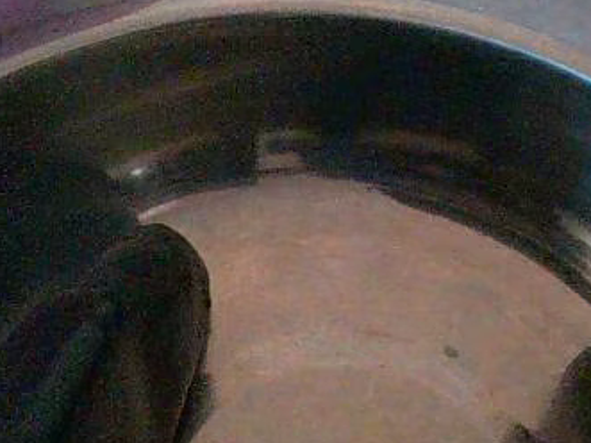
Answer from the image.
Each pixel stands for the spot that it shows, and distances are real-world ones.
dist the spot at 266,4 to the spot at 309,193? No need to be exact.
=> 3 cm
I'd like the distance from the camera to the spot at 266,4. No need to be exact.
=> 11 cm
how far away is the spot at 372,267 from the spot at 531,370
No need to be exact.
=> 3 cm
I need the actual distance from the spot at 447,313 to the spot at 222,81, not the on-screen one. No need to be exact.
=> 5 cm
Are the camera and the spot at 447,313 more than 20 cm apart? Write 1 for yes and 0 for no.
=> 0
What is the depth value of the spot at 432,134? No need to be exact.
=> 12 cm
